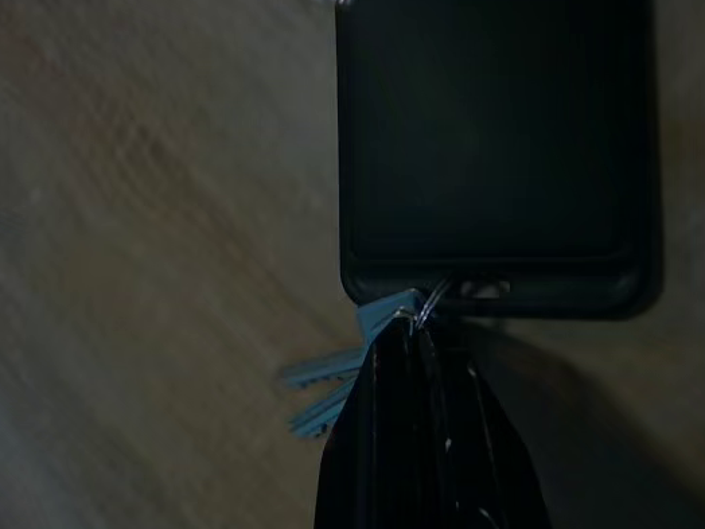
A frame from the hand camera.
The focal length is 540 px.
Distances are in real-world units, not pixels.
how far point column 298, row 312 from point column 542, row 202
6.2 centimeters
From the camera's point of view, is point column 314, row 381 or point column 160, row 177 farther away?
point column 160, row 177
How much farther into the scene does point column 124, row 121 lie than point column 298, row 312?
3.5 centimeters
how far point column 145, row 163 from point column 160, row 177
0.8 centimeters
